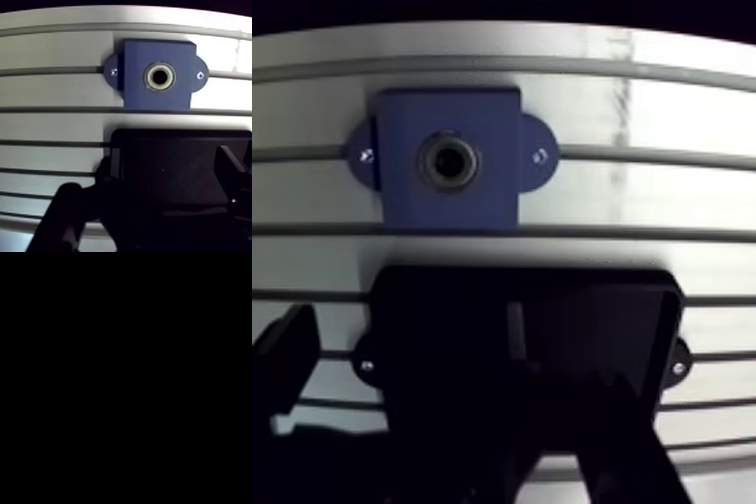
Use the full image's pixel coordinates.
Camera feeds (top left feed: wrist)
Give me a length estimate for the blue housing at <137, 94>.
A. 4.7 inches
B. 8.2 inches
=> A
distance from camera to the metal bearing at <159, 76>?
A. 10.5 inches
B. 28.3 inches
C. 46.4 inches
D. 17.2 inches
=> A
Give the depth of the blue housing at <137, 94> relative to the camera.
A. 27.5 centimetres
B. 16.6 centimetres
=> A
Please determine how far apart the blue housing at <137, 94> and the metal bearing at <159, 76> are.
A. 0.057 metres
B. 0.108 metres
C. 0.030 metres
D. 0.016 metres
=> C
